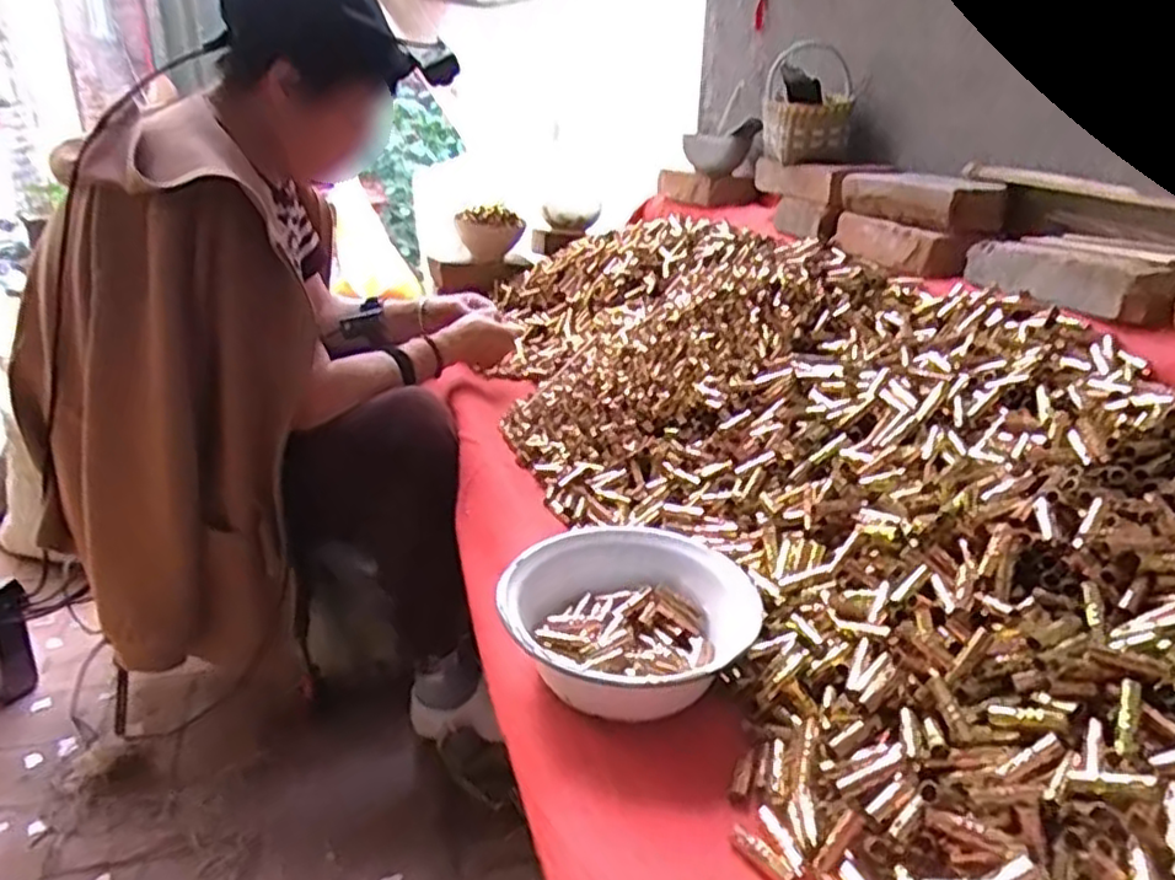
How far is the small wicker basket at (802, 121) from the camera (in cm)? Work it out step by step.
Endpoints: (810, 39), (810, 163)
True size ≈ 18.8 cm
Size in pixels = 163 - 39 = 124 px
Focal length ≈ 810 px
Depth = focal length * true size / size in pixels = 810 * 18.8 / 124 = 122.8 cm
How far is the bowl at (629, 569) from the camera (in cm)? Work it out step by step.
Endpoints: (497, 610), (764, 610)
True size ≈ 19.9 cm
Size in pixels = 764 - 497 = 267 px
Depth = focal length * true size / size in pixels = 810 * 19.9 / 267 = 60.4 cm
